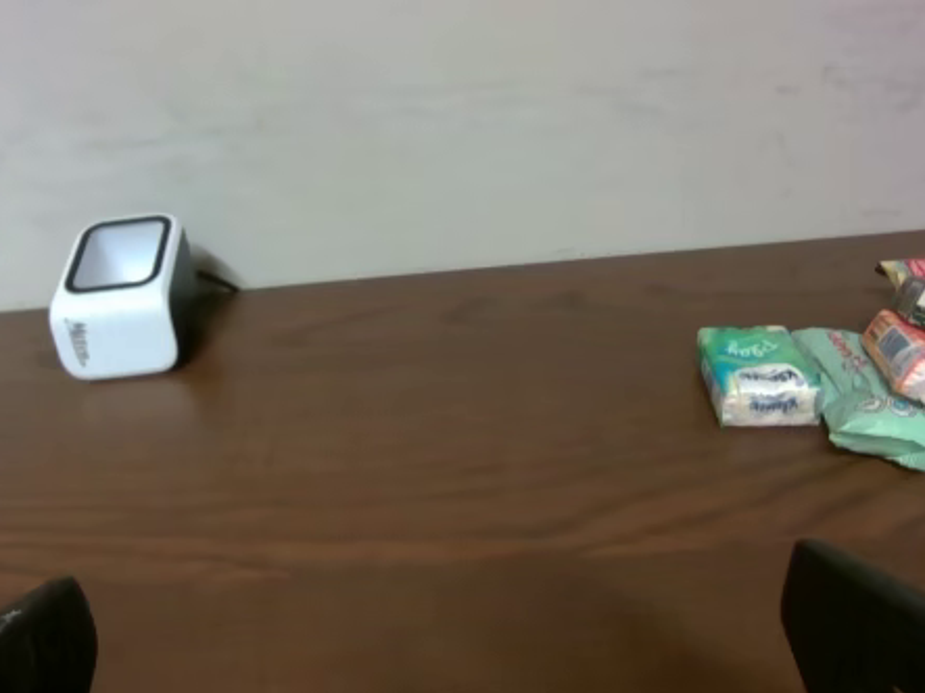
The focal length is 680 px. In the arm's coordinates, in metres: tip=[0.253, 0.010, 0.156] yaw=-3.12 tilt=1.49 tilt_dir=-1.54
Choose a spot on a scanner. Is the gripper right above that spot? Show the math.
Scanner: at (115, 297)
Going straight down, the gripper lands: below the image
Error right in the image: about -0.214 m
Error up in the image: about 0.357 m
Image right, in the arm's axes = (cos(yaw), sin(yaw)) = (cos(-3.12), sin(-3.12)) = (-1.000, -0.022)
Image up, in the arm's axes = (-sin(yaw), cos(yaw)) = (0.022, -1.000)
Move = error right * image right + error up * image up = -0.214 * (-1.000, -0.022) + 0.357 * (0.022, -1.000) = (0.222, -0.352) m
Goal = tip + move = (0.253, 0.010) + (0.222, -0.352) = (0.475, -0.342) m
Length of the move = sqrt(0.222^2 + (-0.352)^2) = 0.416 m
Lined up (within 0.02 m)? 0.416 >= 0.02, so no
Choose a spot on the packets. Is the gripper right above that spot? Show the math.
Packets: at (861, 376)
Going straight down, the gripper lands: below the image
Error right in the image: about 0.233 m
Error up in the image: about 0.257 m
Image right, in the arm's axes = (cos(yaw), sin(yaw)) = (cos(-3.12), sin(-3.12)) = (-1.000, -0.022)
Image up, in the arm's axes = (-sin(yaw), cos(yaw)) = (0.022, -1.000)
Move = error right * image right + error up * image up = 0.233 * (-1.000, -0.022) + 0.257 * (0.022, -1.000) = (-0.227, -0.262) m
Goal = tip + move = (0.253, 0.010) + (-0.227, -0.262) = (0.026, -0.252) m
Length of the move = sqrt((-0.227)^2 + (-0.262)^2) = 0.347 m
Lined up (within 0.02 m)? 0.347 >= 0.02, so no
